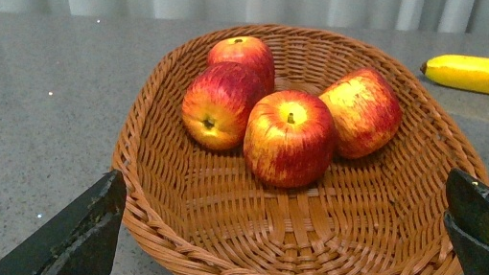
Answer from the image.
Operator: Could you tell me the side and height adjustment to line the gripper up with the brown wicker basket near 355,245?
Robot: Right: 2.5 inches, down: 5.5 inches.
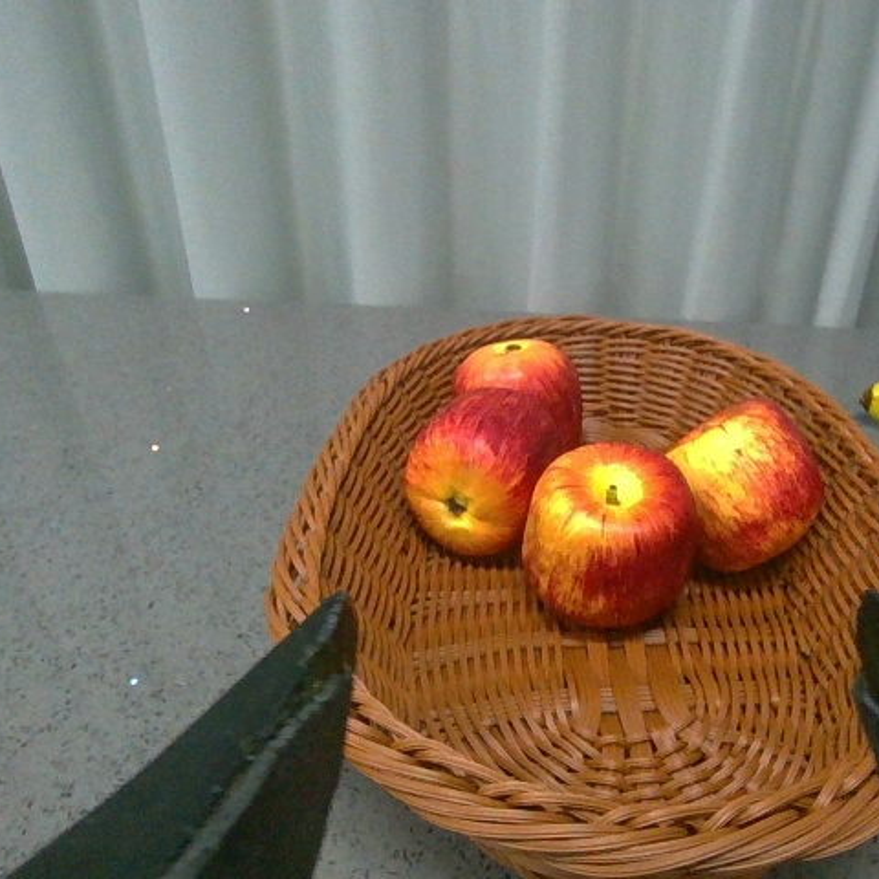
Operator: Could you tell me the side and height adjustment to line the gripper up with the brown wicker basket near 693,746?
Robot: Right: 1.9 inches, down: 5.5 inches.
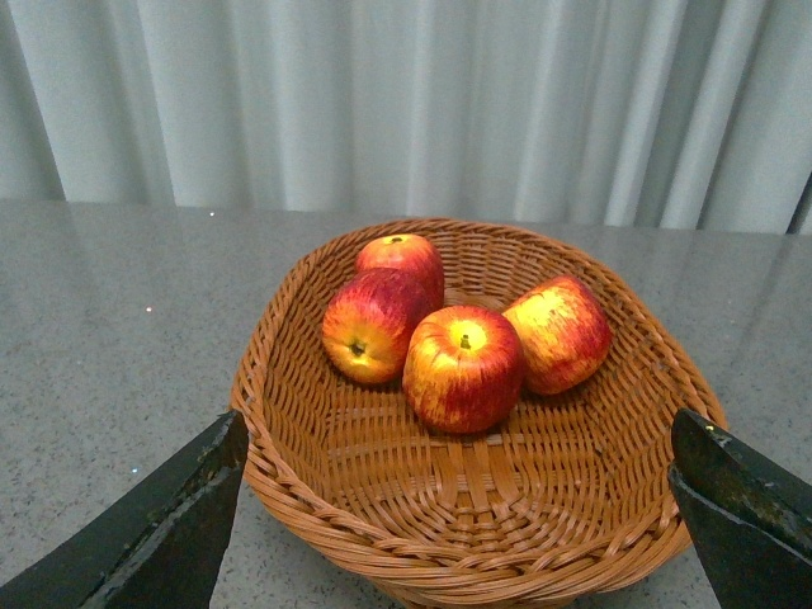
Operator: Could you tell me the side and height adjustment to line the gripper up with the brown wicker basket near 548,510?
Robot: Right: 2.4 inches, down: 5.5 inches.
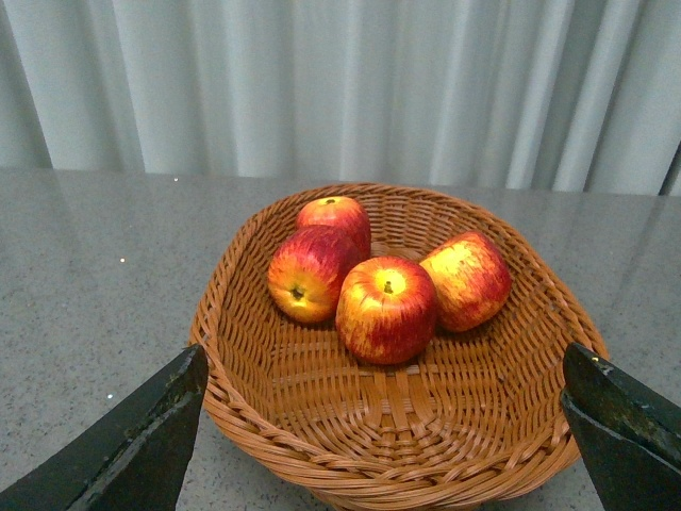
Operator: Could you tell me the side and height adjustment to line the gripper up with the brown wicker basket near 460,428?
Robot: Right: 2.4 inches, down: 5.5 inches.
